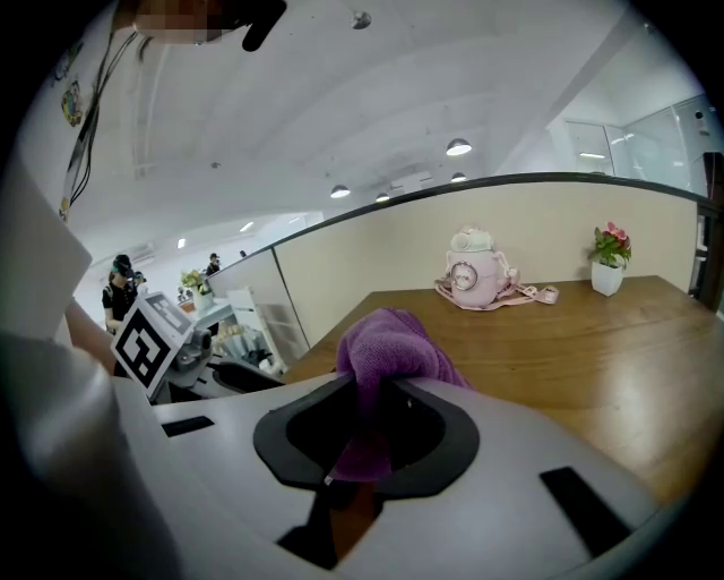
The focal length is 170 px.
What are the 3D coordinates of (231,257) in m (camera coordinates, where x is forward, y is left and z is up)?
(4.133, 4.138, 0.849)

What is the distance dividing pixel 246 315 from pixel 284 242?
48.2 centimetres

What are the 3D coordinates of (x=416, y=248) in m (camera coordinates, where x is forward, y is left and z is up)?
(0.461, -0.125, 0.106)

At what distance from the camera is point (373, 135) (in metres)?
3.129

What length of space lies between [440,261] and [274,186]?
4711mm

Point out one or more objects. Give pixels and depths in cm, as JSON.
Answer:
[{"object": "cloth", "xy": [385, 347], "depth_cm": 9.7}, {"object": "bottle", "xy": [477, 271], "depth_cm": 28.7}]

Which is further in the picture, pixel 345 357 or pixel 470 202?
pixel 470 202

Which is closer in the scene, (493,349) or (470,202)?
(493,349)

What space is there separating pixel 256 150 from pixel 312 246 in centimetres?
415.0

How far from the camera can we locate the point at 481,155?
11.201 ft

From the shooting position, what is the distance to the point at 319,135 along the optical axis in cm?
284.2

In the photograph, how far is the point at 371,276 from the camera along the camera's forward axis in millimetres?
562

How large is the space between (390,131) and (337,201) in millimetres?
2814

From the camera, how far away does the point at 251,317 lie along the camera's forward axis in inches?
30.60

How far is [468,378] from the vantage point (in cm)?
18.6

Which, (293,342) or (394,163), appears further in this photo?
(394,163)

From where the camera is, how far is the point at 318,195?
4.660m

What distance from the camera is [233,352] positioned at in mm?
720
